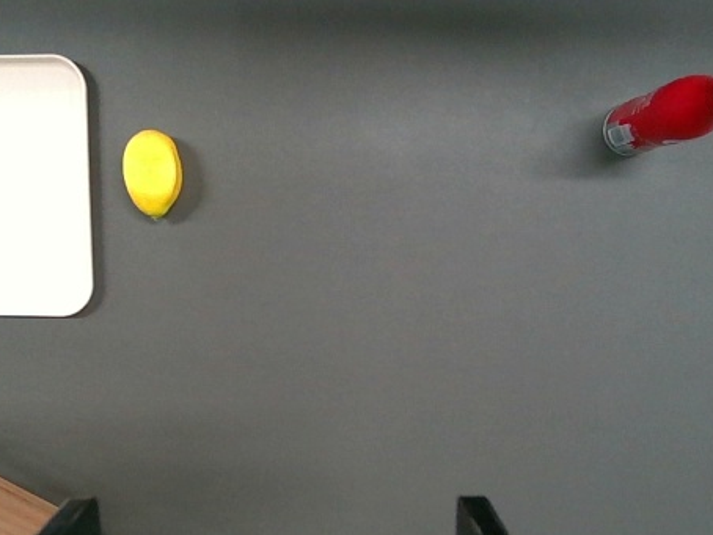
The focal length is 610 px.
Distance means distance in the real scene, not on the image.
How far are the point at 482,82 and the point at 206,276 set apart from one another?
346 mm

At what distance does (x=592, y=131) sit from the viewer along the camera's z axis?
2.098 ft

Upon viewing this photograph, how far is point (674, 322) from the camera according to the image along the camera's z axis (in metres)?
0.65

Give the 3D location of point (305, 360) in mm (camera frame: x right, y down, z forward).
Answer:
(-55, 99, 640)

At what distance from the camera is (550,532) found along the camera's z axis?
26.08 inches

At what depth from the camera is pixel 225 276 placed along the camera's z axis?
632 mm

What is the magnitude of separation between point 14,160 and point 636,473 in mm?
742

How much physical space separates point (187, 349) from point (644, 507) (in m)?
0.53

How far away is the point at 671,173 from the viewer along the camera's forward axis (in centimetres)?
64.5

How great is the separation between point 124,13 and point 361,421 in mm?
491

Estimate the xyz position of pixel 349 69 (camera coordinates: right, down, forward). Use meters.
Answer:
(-0.008, -0.200, 0.625)

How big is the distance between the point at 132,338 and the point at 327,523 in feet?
0.97

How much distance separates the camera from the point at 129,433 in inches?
25.09

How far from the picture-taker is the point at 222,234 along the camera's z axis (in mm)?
629

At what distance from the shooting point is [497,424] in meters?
0.65

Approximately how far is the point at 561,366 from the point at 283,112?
394 millimetres

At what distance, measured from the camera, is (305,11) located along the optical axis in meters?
0.62

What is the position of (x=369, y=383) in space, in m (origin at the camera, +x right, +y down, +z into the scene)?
(0.013, 0.125, 0.645)
